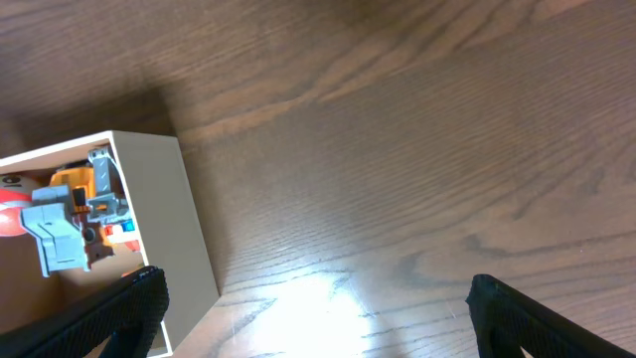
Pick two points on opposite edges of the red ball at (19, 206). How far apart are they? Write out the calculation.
Physical size ≈ 5.4 cm
Edge pixels: (19, 176), (19, 234)
Size in pixels = 234 − 176 = 58 px
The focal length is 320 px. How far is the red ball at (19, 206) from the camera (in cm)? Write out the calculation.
Depth = focal length × physical size / size in pixels = 320 × 5.4 / 58 = 29.8 cm
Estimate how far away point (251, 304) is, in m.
0.354
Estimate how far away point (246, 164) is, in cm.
34.5
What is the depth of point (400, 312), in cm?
34.0
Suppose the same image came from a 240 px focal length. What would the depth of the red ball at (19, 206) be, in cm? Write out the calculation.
Depth = focal length × physical size / size in pixels = 240 × 5.4 / 58 = 22.3 cm
